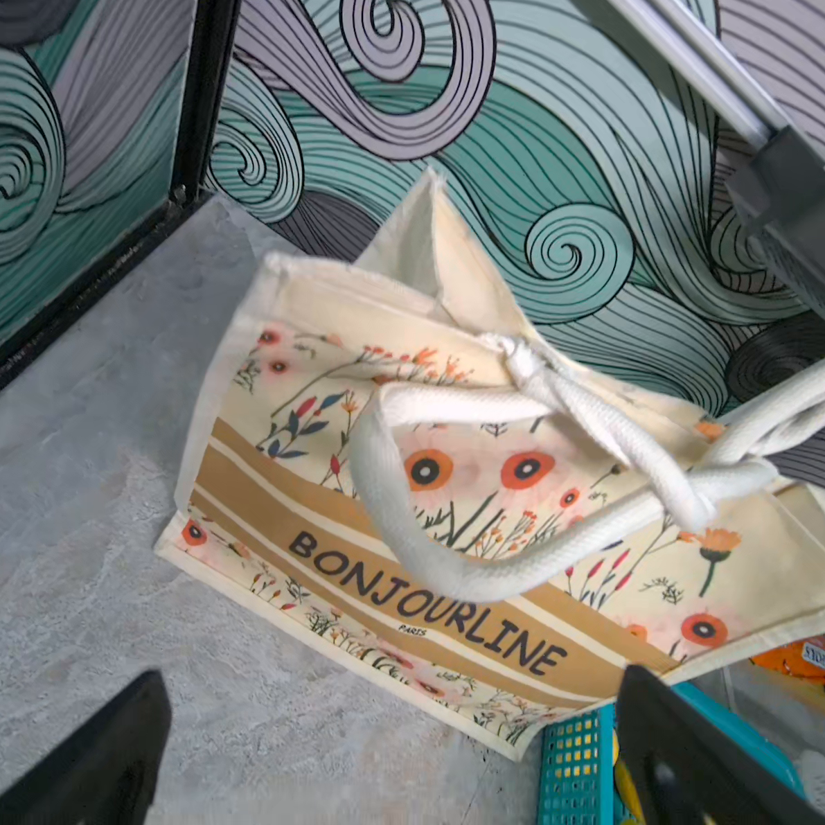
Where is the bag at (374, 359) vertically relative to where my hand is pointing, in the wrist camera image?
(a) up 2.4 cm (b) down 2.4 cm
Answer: (a) up 2.4 cm
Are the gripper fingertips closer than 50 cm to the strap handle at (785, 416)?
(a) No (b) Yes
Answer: (b) Yes
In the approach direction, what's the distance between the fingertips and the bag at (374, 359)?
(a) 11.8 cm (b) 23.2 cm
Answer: (a) 11.8 cm
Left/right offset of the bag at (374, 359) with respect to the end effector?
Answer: Left 0.6 cm.
